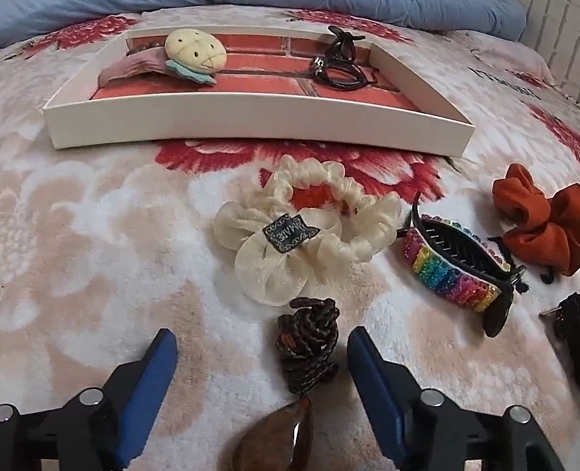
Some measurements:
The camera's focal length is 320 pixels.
> What's the distance to the tray seen at (260, 121) from the camera position? Use a full sentence.
The depth of the tray seen at (260, 121) is 20.3 cm.
> Taking 5.6 cm as the threshold, is the brown pendant seen at (273, 449) beyond it from the camera? Answer yes or no.
Yes.
> What's the distance to the burger clip seen at (195, 53) from the camera position? Use a full sentence.
Looking through the camera, the burger clip seen at (195, 53) is about 24.9 cm away.
